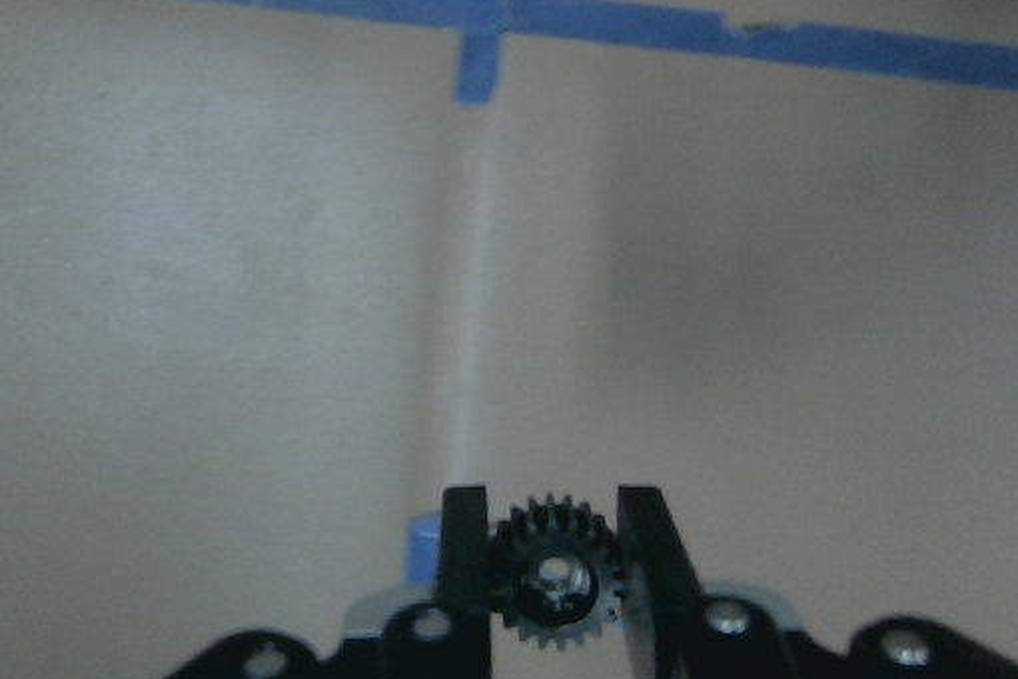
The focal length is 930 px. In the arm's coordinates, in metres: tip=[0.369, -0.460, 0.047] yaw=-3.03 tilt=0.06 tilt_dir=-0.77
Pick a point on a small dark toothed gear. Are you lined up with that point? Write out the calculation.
Small dark toothed gear: pixel (555, 554)
Going straight down, the gripper lands at: (551, 544)
Offset right in the image ≈ 0.000 m
Offset up in the image ≈ 0.007 m
Image right, in the arm's axes = (cos(yaw), sin(yaw)) = (cos(-3.03), sin(-3.03)) = (-0.994, -0.111)
Image up, in the arm's axes = (-sin(yaw), cos(yaw)) = (0.111, -0.994)
Move = offset right × image right + offset up × image up = 0.000 × (-0.994, -0.111) + 0.007 × (0.111, -0.994) = (0.001, -0.007) m
Target = tip + move = (0.369, -0.460) + (0.001, -0.007) = (0.370, -0.467) m
Distance to move = √(0.001² + (-0.007)²) = 0.007 m
Lined up (within 0.02 m)? 0.007 < 0.02, so yes
